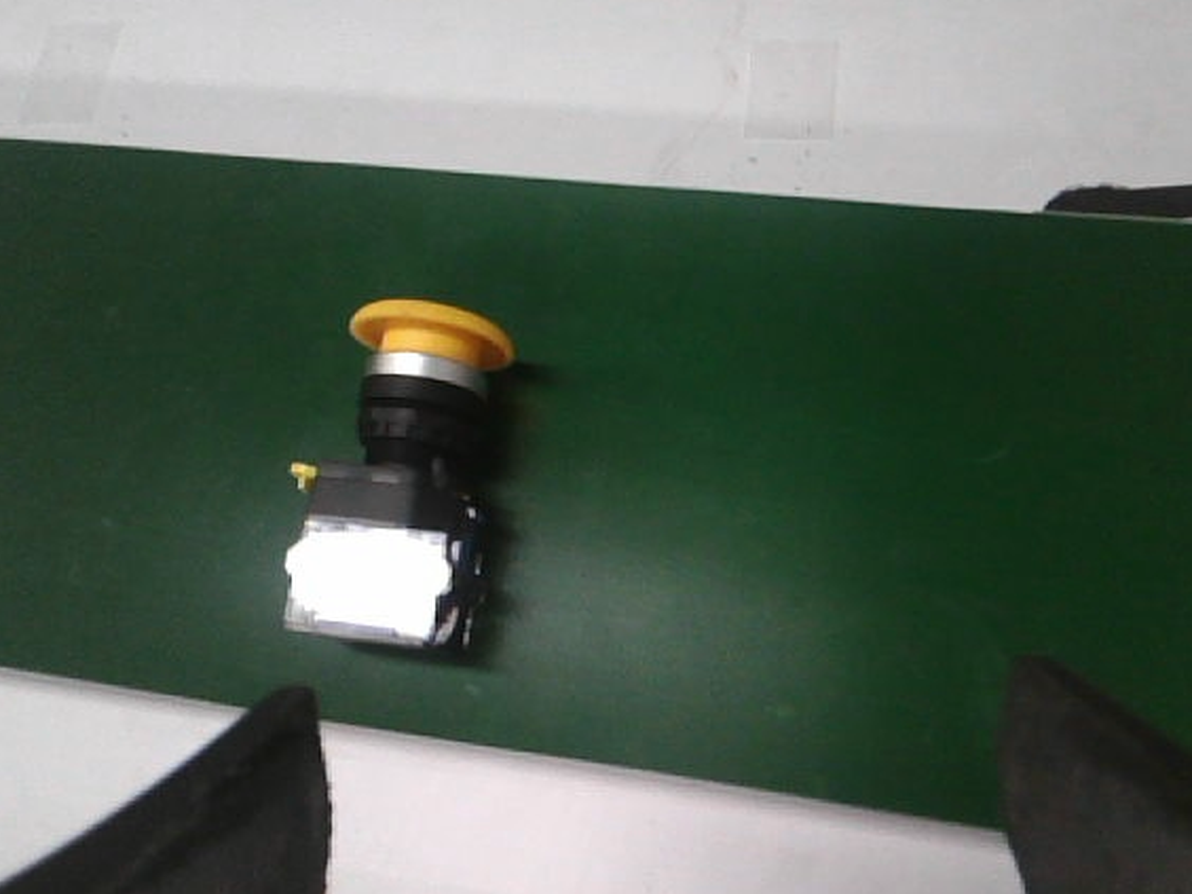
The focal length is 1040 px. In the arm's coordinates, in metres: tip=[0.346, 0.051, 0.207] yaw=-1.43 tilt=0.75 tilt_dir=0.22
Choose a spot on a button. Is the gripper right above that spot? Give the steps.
Button: at (406, 514)
Where the gripper would land: (725, 837)
Offset right in the picture ≈ -0.067 m
Offset up in the picture ≈ 0.067 m
Picture right, in the arm's axes = (cos(yaw), sin(yaw)) = (cos(-1.43), sin(-1.43)) = (0.140, -0.990)
Picture up, in the arm's axes = (-sin(yaw), cos(yaw)) = (0.990, 0.140)
Move = offset right × picture right + offset up × picture up = -0.067 × (0.140, -0.990) + 0.067 × (0.990, 0.140) = (0.057, 0.076) m
Goal = tip + move = (0.346, 0.051) + (0.057, 0.076) = (0.403, 0.127) m
Length of the move = √(0.057² + 0.076²) = 0.095 m
Lined up (within 0.02 m)? 0.095 ≥ 0.02, so no
